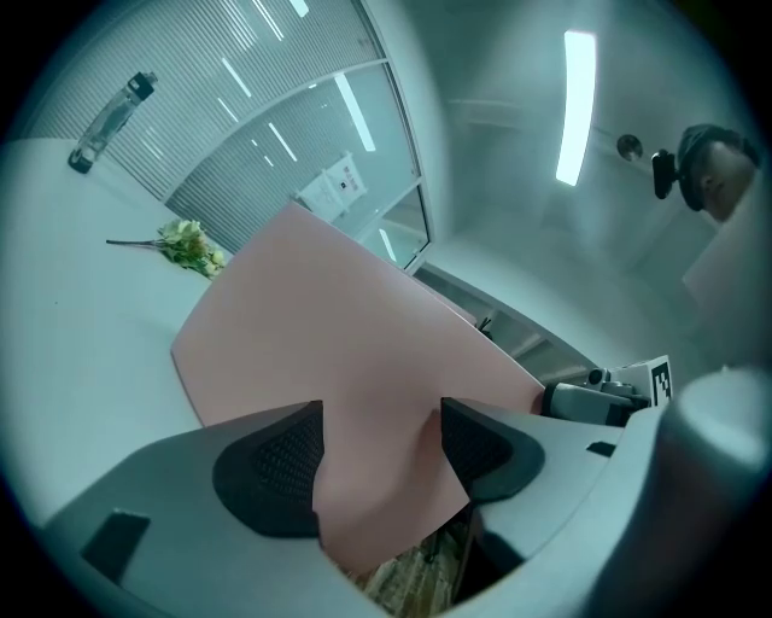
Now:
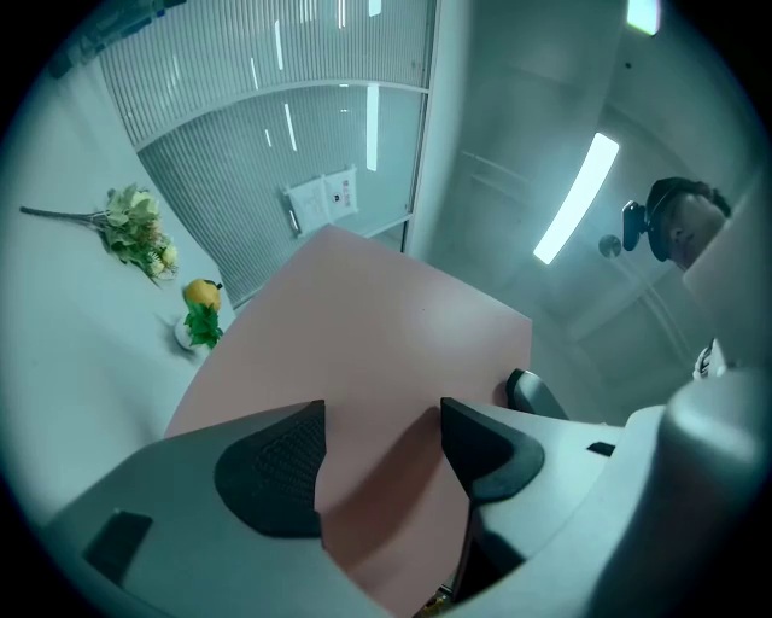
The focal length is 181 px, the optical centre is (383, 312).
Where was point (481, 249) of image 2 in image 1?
[505, 190]
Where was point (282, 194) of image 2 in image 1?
[295, 199]
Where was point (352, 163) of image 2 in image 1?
[347, 150]
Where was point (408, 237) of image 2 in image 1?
[425, 200]
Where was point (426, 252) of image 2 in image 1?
[449, 209]
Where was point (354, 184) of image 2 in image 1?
[354, 167]
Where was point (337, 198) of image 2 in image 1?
[343, 185]
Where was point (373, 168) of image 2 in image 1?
[371, 147]
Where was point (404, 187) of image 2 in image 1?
[403, 154]
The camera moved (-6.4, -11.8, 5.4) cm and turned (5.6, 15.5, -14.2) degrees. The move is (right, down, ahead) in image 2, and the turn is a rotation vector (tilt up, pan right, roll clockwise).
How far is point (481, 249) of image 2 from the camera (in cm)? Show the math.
In image 1: (505, 190)
Lens distortion: too large to triangulate
Depth ≈ 238.0 cm
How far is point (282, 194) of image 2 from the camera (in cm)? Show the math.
In image 1: (295, 199)
Lens distortion: too large to triangulate
Depth ≈ 85.7 cm
